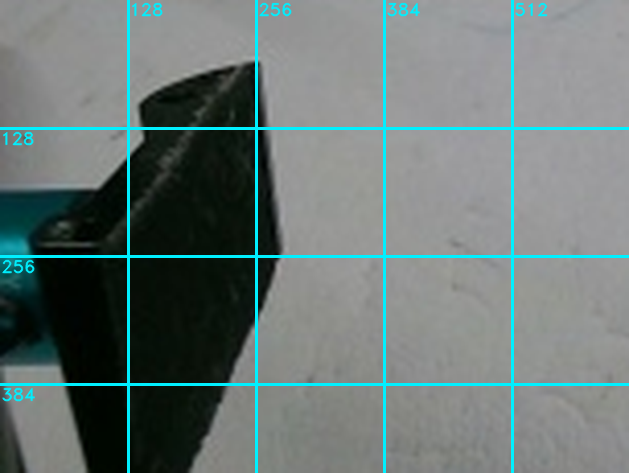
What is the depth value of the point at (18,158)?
21.7 centimeters
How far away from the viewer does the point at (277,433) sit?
17.1 centimeters
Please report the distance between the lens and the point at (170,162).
9.0 centimeters
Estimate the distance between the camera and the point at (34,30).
24.4 centimeters
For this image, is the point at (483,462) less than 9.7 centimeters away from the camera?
Nope
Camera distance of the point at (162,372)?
8.7 centimeters
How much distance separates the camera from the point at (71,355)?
8.1 centimeters
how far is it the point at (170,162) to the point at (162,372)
2.0 centimeters
